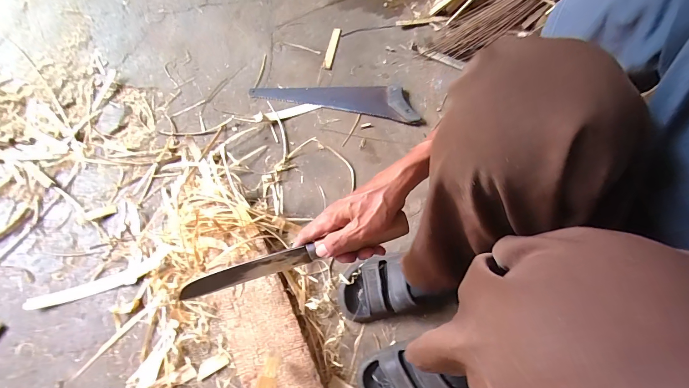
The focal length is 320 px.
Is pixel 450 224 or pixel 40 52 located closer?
pixel 450 224

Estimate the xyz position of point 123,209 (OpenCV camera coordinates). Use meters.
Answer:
(-0.497, 0.035, 0.718)

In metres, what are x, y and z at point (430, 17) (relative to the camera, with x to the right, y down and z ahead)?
(0.248, -0.508, 0.916)

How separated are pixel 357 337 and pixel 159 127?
684mm

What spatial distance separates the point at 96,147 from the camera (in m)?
0.796

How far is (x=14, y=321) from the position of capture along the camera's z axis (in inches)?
24.73

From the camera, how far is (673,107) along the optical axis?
0.706 feet

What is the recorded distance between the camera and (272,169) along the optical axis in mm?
736

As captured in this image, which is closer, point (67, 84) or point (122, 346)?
point (122, 346)

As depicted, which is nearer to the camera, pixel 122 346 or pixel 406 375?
pixel 406 375

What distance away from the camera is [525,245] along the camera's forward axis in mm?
185

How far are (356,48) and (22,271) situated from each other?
933 millimetres

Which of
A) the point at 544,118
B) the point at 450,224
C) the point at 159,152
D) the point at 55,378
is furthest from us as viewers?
the point at 159,152

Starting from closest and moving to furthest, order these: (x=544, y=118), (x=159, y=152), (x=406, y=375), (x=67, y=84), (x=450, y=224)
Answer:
(x=544, y=118) → (x=450, y=224) → (x=406, y=375) → (x=159, y=152) → (x=67, y=84)

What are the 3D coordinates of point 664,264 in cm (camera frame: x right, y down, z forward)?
(13.3, 2.9, 13.3)

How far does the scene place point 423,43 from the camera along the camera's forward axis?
86.2 centimetres

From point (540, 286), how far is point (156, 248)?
2.270 ft

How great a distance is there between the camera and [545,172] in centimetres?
17.6

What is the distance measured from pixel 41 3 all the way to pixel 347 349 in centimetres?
138.3

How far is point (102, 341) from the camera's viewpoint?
2.012ft

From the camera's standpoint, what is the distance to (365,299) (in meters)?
0.596

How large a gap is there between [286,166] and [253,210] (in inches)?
5.81

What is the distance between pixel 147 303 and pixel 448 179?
2.129ft
